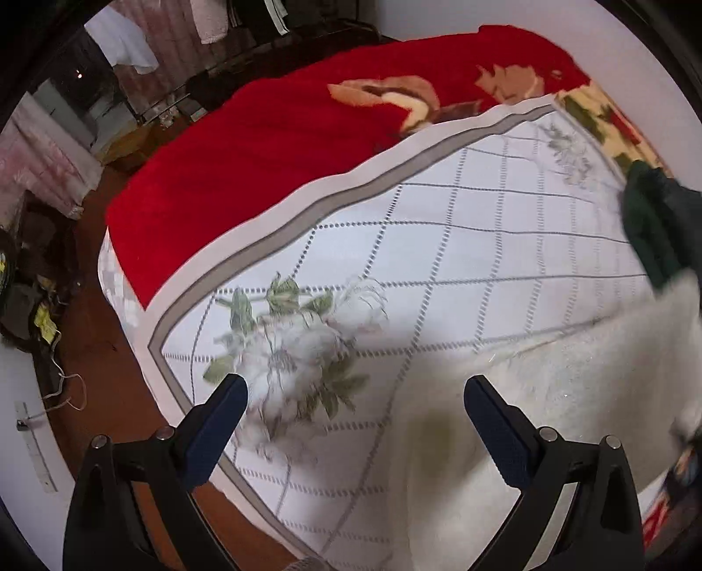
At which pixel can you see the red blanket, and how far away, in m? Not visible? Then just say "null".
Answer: (263, 154), 0.25 m
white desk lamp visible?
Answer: No.
